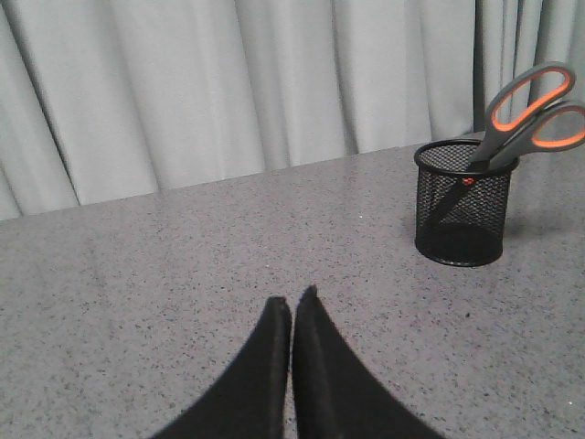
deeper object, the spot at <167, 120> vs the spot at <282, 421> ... spot at <167, 120>
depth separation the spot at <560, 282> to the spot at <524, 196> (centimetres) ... 14.9
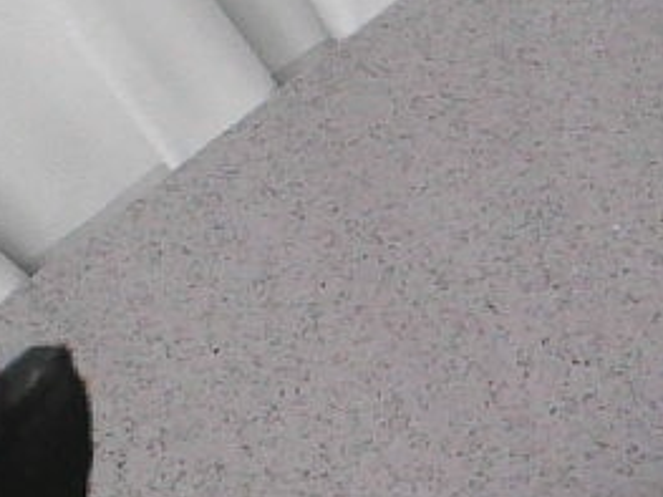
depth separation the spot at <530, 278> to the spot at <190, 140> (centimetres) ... 10.5
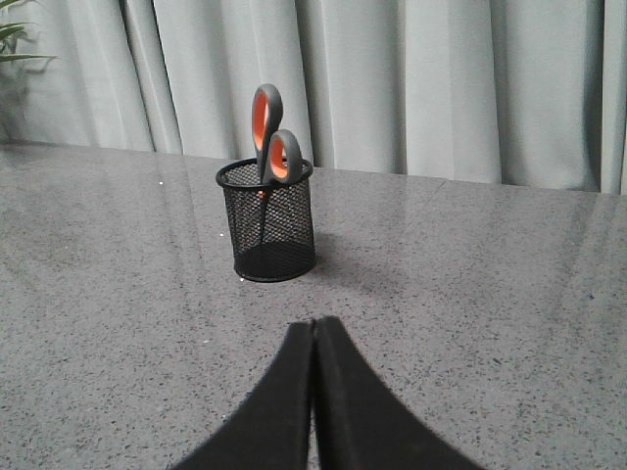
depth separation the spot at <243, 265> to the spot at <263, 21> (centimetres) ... 24.7
